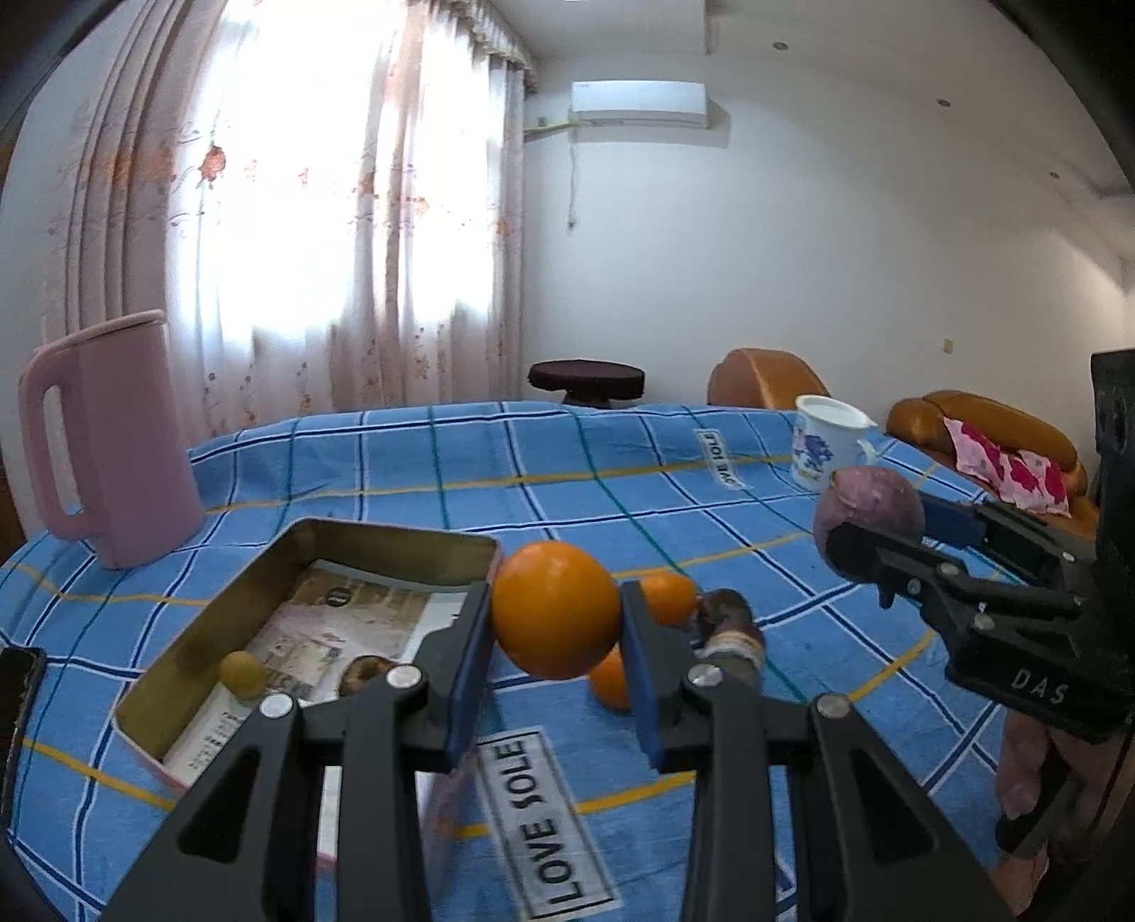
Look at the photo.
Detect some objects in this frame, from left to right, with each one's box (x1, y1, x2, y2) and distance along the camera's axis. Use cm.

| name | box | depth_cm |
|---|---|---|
| small yellow-green fruit | [220, 650, 269, 700] | 16.1 |
| dark brown stool | [528, 359, 645, 409] | 208.9 |
| brown leather sofa | [707, 348, 830, 410] | 133.6 |
| white floral mug | [792, 395, 877, 492] | 40.8 |

